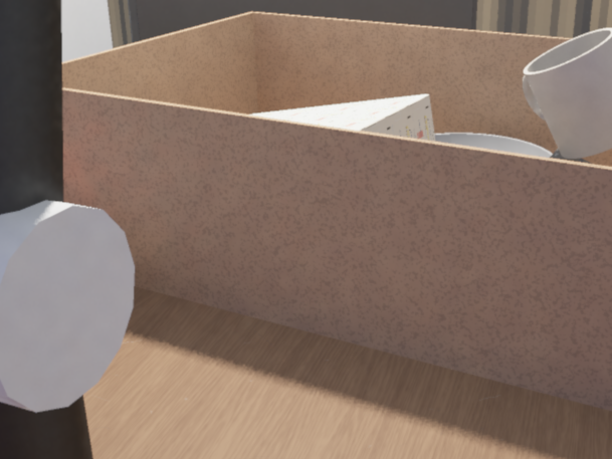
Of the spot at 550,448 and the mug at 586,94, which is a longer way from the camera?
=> The mug at 586,94.
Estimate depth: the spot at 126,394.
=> 59.9 centimetres.
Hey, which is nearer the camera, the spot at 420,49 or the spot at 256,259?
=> The spot at 256,259.
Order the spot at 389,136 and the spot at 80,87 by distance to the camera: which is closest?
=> The spot at 389,136.
